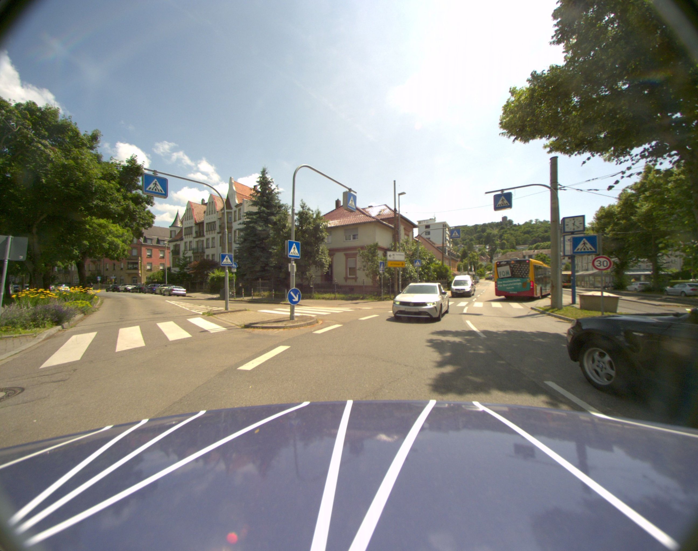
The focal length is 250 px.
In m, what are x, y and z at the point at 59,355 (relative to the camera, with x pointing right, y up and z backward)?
(-7.01, -1.86, -5.92)

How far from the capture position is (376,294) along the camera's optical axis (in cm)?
2130

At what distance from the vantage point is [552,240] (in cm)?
1224

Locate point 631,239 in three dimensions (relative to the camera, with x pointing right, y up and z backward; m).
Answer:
(36.66, 5.01, -31.99)

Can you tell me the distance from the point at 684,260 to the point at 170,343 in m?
14.2

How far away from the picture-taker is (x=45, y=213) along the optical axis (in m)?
12.8

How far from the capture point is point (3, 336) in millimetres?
7329

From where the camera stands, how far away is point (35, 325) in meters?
8.27

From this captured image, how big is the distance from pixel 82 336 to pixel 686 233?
18106 mm

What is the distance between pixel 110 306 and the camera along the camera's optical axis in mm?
18025

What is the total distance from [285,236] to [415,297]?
14.2m

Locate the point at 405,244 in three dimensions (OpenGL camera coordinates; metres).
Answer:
(6.81, 4.10, -30.12)

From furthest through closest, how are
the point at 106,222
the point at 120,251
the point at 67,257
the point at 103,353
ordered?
1. the point at 120,251
2. the point at 106,222
3. the point at 67,257
4. the point at 103,353

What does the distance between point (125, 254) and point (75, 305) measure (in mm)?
19620

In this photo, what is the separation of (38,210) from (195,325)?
473 inches

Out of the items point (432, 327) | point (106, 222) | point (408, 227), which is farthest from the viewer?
point (408, 227)

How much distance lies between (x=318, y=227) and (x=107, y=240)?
17.0 m

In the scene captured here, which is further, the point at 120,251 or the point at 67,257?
the point at 120,251

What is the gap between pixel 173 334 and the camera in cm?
782

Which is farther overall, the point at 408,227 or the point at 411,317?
the point at 408,227

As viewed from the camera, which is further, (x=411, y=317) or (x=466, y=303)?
(x=466, y=303)

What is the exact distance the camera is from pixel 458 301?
20.0 m

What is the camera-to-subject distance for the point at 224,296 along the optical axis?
93.4 ft
